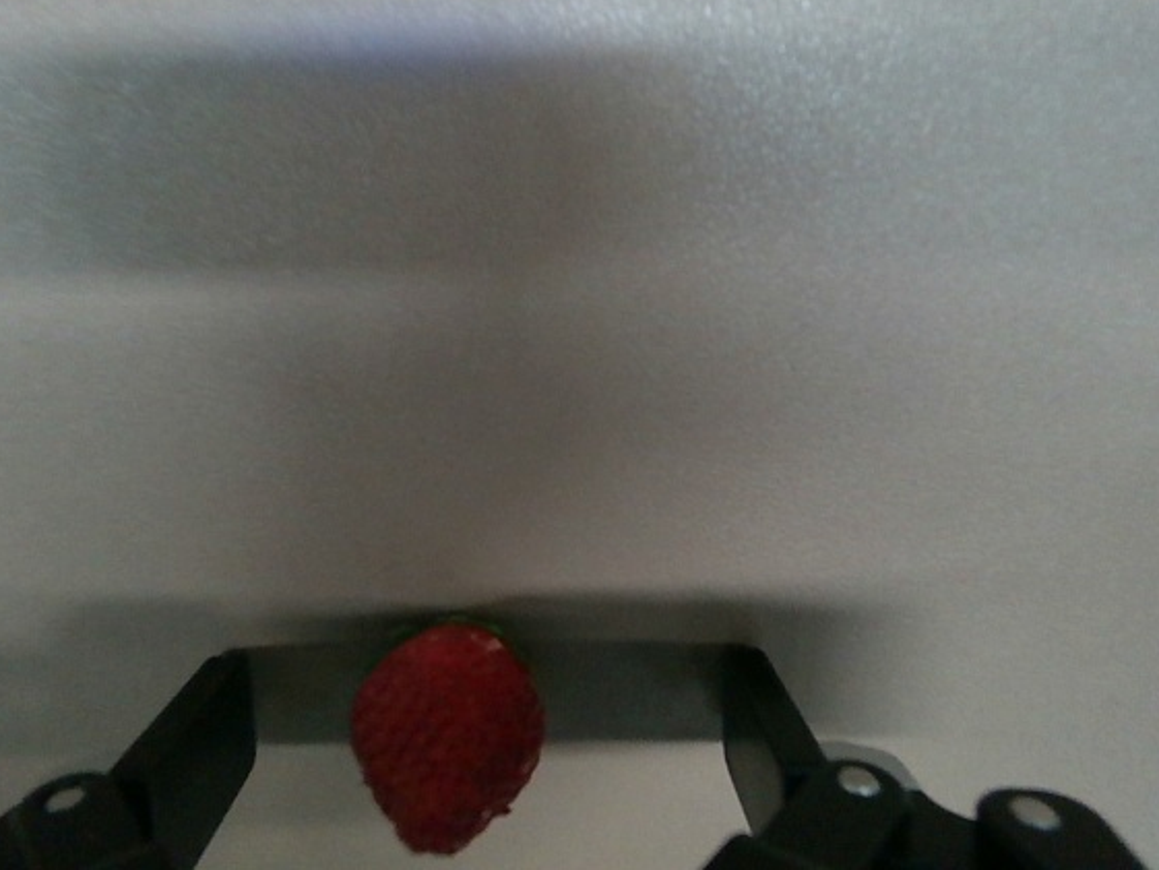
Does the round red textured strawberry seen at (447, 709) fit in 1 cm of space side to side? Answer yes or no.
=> no
